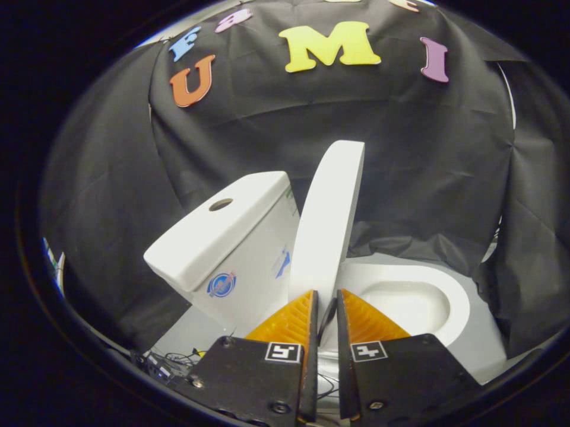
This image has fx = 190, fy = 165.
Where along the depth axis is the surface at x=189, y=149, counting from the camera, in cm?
The depth is 95.8 centimeters.
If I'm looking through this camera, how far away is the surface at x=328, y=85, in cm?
The surface at x=328, y=85 sits about 63.3 centimeters away.
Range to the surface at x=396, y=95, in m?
I'd say 0.565 meters.
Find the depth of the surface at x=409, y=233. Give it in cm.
96.2 centimeters or so.
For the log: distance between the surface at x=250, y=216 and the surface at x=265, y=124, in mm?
Approximately 703 millimeters.
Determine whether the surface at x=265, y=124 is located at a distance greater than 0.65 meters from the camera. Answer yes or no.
Yes
